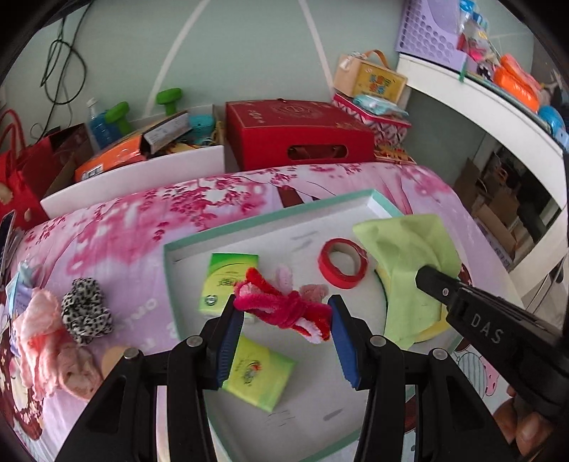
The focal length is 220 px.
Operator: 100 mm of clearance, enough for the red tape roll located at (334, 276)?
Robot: Yes.
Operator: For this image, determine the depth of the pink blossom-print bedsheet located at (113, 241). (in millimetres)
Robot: 230
